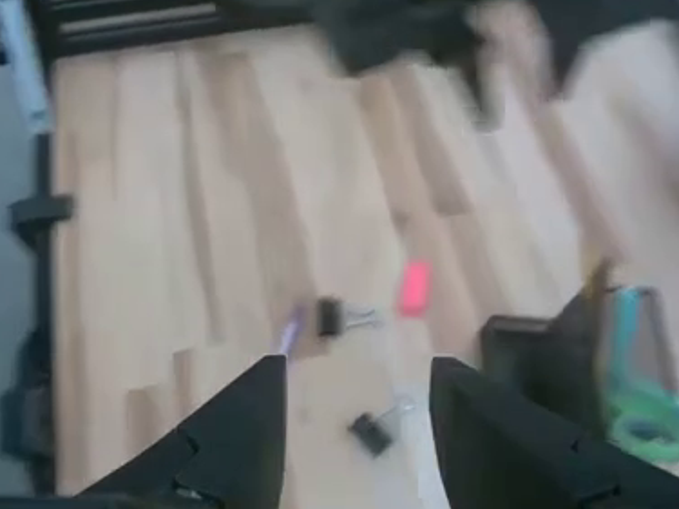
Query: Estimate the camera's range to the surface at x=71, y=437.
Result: 45.6 centimetres
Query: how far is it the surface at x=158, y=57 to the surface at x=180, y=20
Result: 5.1 centimetres
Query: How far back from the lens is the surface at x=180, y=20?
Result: 67.4 centimetres
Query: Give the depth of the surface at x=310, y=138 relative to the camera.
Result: 61.8 centimetres
